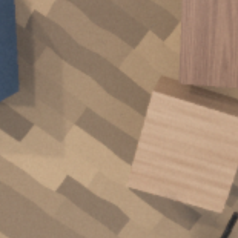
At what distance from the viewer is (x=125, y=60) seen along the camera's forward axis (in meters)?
0.345

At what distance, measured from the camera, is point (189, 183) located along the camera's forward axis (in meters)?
0.298

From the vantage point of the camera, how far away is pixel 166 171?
0.979 ft

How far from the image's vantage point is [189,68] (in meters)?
0.297
